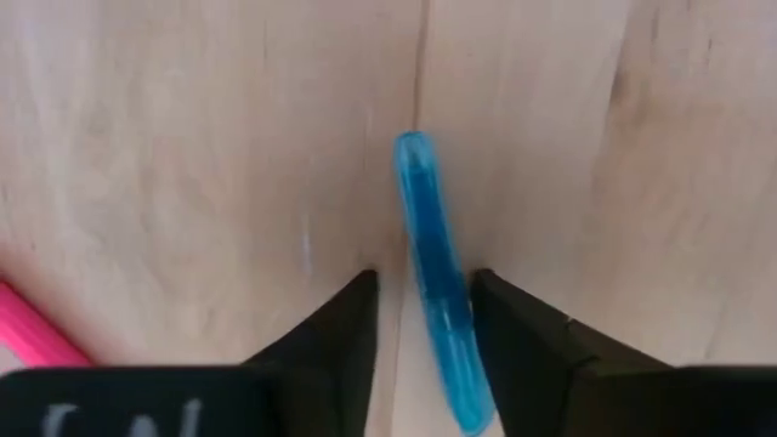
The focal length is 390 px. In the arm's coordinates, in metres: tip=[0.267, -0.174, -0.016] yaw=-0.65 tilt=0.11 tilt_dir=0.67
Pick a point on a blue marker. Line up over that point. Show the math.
Blue marker: pixel (431, 262)
Going straight down, the gripper lands at: (427, 290)
Error right in the picture ≈ -0.001 m
Error up in the picture ≈ 0.011 m
Picture right, in the arm's axes = (cos(yaw), sin(yaw)) = (cos(-0.65), sin(-0.65)) = (0.796, -0.605)
Picture up, in the arm's axes = (-sin(yaw), cos(yaw)) = (0.605, 0.796)
Move = error right × picture right + error up × picture up = -0.001 × (0.796, -0.605) + 0.011 × (0.605, 0.796) = (0.006, 0.009) m
Goal = tip + move = (0.267, -0.174) + (0.006, 0.009) = (0.273, -0.165) m
Length of the move = √(0.006² + 0.009²) = 0.011 m
Lined up already (within 0.02 m)? 0.011 < 0.02, so yes
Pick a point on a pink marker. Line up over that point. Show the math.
Pink marker: pixel (37, 334)
Going straight down, the gripper lands at: (427, 290)
Error right in the picture ≈ -0.103 m
Error up in the picture ≈ -0.009 m
Picture right, in the arm's axes = (cos(yaw), sin(yaw)) = (cos(-0.65), sin(-0.65)) = (0.796, -0.605)
Picture up, in the arm's axes = (-sin(yaw), cos(yaw)) = (0.605, 0.796)
Move = error right × picture right + error up × picture up = -0.103 × (0.796, -0.605) + (-0.009) × (0.605, 0.796) = (-0.087, 0.055) m
Goal = tip + move = (0.267, -0.174) + (-0.087, 0.055) = (0.180, -0.119) m
Length of the move = √((-0.087)² + 0.055²) = 0.103 m
Lined up already (within 0.02 m)? 0.103 ≥ 0.02, so no
